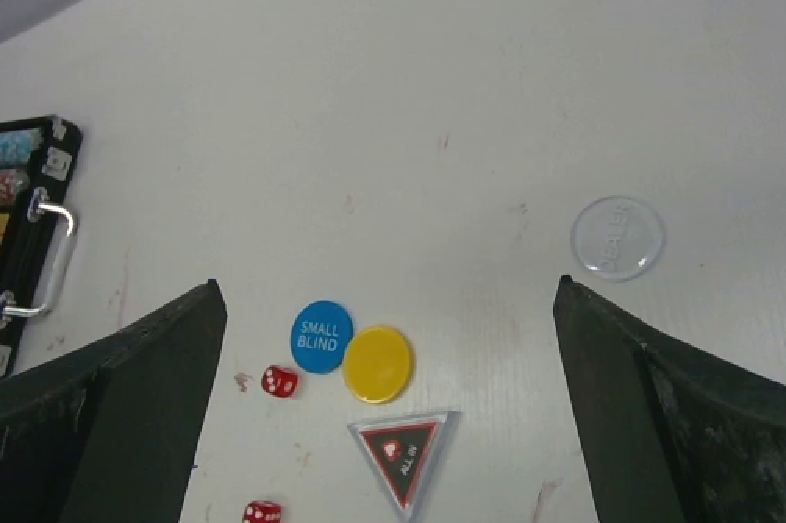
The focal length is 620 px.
[request] Is the blue disc @ (x=324, y=328) still farther away than 9 cm along the line the tool tip is pointing? Answer yes or no.
[reply] Yes
[request] How far must the end effector move forward until its tips are level with the yellow disc @ (x=380, y=353)?
[reply] About 10.7 cm
[request] Report the distance the dark triangular token @ (x=400, y=447) lies ahead of the fingertips along the gripper's heading.
[reply] About 4.9 cm
[request] How far is the blue disc @ (x=324, y=328) displaced sideways from the gripper fingers?
[reply] Left by 5.5 cm
[request] Check whether the yellow disc @ (x=380, y=353) lies right of the TCP. Answer yes or no.
[reply] No
